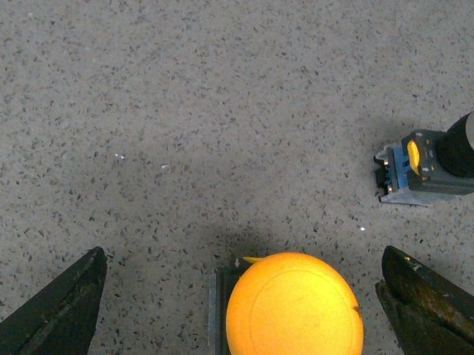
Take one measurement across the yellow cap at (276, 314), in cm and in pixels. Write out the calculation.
Actual size ≈ 3.7 cm
Opposite edges: (227, 314), (360, 314)
Size in pixels = 360 − 227 = 133 px
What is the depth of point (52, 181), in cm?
16.6
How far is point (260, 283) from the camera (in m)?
0.086
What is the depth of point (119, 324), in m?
0.149
